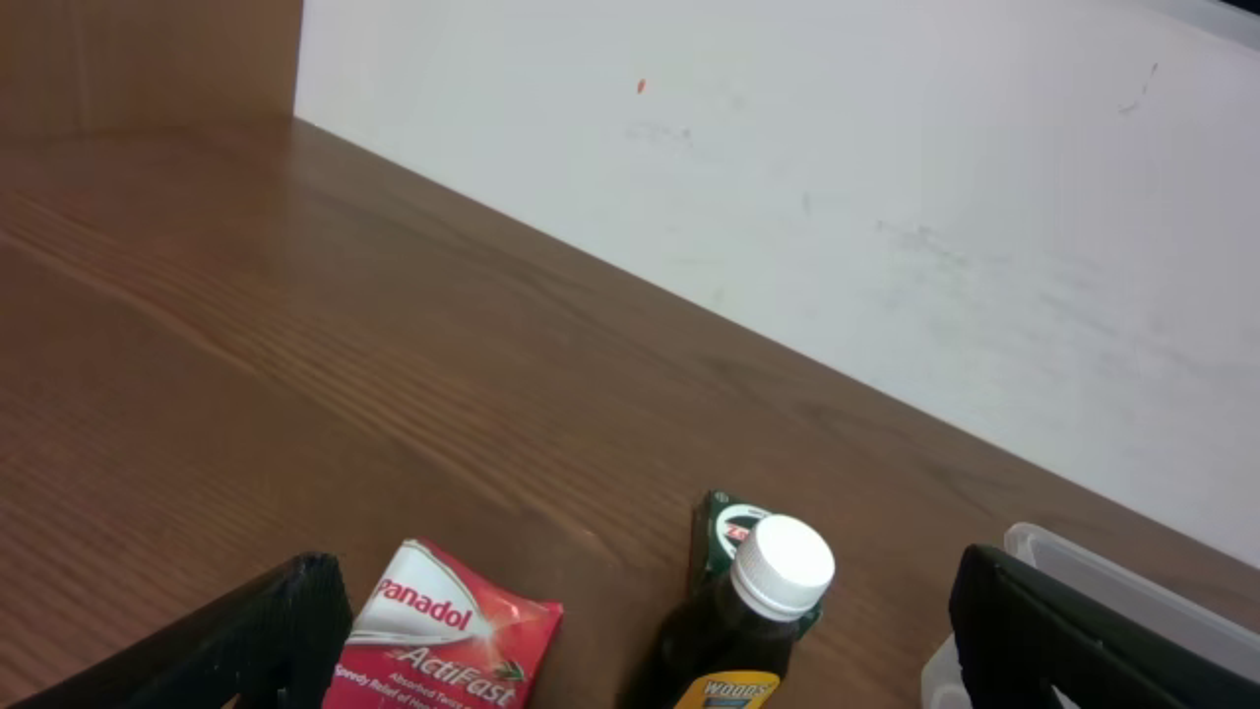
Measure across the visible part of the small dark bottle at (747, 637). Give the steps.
Actual size ≈ 4.0 cm
Endpoints: (685, 600), (789, 662)
Size in the image = √((789 - 685)² + (662 - 600)²) = 121 px
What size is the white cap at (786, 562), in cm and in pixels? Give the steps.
Actual size ≈ 3.4 cm
Endpoints: (752, 609), (812, 529)
Size in the image = √((812 - 752)² + (609 - 529)²) = 100 px
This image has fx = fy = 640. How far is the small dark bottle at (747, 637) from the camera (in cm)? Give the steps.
Distance from the camera = focal length · actual size / size in the image = 640 · 4.0 / 121 = 21.2 cm
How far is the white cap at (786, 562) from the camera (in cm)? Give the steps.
Distance from the camera = focal length · actual size / size in the image = 640 · 3.4 / 100 = 21.8 cm
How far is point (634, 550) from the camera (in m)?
0.336
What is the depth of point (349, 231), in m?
0.513
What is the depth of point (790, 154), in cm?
54.6
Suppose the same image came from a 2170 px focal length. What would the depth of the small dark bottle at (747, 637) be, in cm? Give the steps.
Distance from the camera = focal length · actual size / size in the image = 2170 · 4.0 / 121 = 71.7 cm
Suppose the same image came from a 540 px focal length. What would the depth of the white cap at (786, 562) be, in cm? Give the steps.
Distance from the camera = focal length · actual size / size in the image = 540 · 3.4 / 100 = 18.4 cm
